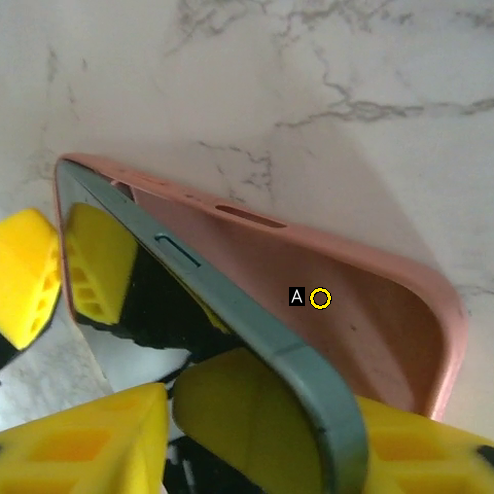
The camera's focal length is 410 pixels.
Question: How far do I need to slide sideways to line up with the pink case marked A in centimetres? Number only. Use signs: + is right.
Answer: 1.8

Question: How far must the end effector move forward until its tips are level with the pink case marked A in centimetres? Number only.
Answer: 1.1

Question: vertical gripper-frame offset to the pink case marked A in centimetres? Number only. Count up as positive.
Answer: 2.2

